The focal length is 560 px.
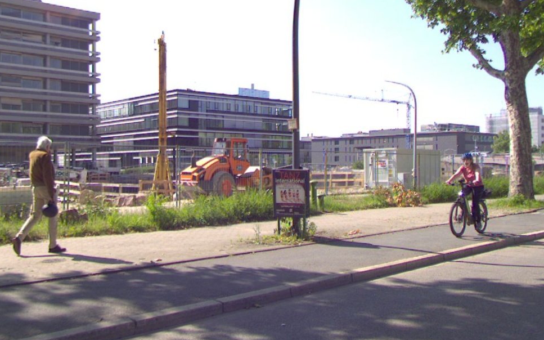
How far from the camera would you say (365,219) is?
587 inches

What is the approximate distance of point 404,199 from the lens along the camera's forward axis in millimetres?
20193

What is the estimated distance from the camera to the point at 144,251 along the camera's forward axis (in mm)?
9071

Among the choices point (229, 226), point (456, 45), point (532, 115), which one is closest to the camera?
point (229, 226)

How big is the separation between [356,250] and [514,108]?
44.8 ft

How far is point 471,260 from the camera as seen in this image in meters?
9.90

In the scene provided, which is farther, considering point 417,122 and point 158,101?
point 158,101

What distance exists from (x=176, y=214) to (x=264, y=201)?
2.83 metres

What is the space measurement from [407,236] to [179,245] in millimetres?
4730

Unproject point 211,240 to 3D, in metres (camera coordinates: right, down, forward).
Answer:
(-1.17, 1.28, 10.64)

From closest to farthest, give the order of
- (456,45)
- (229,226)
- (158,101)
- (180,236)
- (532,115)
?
(180,236) → (229,226) → (532,115) → (456,45) → (158,101)

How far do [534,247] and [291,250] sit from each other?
509 cm

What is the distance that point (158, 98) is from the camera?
64700 mm

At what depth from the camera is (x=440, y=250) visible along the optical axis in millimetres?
10292

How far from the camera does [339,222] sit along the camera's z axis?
45.9ft

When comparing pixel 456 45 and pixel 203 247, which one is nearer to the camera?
pixel 203 247

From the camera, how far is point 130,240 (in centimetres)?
1025

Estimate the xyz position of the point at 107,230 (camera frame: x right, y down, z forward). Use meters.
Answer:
(-3.45, 1.22, 11.41)

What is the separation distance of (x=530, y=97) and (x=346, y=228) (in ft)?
38.3

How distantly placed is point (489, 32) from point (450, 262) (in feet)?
53.5

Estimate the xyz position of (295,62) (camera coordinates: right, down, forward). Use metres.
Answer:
(0.45, -2.08, 11.29)

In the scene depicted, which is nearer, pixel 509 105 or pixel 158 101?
pixel 509 105

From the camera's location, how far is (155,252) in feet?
29.4
